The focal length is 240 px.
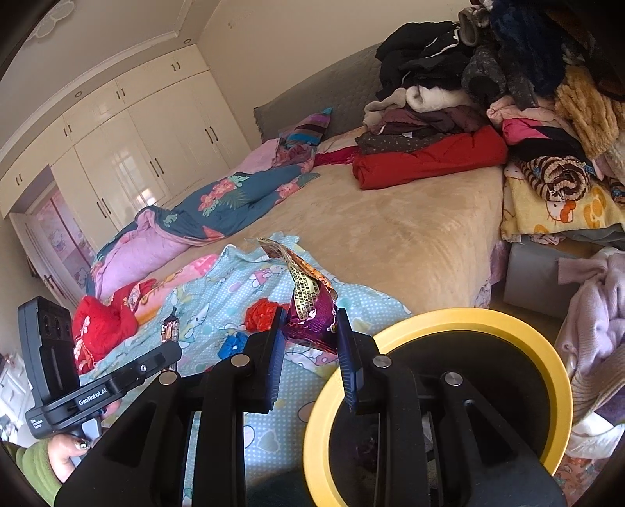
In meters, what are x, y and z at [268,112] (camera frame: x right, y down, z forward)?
(-0.400, -1.361, 1.946)

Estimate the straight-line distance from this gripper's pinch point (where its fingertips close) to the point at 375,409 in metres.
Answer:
0.070

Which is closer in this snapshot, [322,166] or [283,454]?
[283,454]

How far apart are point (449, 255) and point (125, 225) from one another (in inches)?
118.04

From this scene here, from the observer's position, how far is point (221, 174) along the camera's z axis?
2.783 metres

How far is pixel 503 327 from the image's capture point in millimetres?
188

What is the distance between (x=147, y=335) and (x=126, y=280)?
773 mm

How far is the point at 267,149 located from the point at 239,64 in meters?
1.602

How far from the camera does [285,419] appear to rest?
246mm

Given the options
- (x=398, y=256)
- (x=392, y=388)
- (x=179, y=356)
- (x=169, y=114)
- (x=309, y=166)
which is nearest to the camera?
(x=392, y=388)

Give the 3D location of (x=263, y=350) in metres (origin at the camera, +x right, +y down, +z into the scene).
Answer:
(-0.019, 0.037, 0.087)

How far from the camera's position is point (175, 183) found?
2453 millimetres

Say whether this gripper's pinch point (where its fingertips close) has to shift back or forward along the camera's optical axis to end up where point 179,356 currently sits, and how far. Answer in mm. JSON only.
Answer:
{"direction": "forward", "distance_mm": 42}

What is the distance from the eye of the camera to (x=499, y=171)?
0.534 metres

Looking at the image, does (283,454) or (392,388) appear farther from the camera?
(283,454)

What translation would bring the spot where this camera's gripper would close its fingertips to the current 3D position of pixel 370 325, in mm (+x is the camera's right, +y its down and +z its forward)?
(81, 58, 182)

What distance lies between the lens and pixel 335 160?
1239mm

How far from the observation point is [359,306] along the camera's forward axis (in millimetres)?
341

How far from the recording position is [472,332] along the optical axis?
0.220 metres

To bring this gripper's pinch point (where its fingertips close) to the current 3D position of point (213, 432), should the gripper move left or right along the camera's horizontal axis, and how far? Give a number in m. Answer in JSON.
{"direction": "left", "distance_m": 0.026}

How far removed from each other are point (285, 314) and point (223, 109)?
131.81 inches

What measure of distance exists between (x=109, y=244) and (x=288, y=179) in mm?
1132

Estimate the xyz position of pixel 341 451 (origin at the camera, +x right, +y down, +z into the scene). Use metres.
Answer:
(0.032, 0.204, 0.186)

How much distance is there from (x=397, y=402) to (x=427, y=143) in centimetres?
78.1

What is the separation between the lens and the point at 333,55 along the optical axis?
1.299 metres

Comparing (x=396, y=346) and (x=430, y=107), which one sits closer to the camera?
(x=396, y=346)

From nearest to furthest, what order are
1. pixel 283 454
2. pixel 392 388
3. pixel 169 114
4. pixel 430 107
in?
pixel 392 388 → pixel 283 454 → pixel 430 107 → pixel 169 114
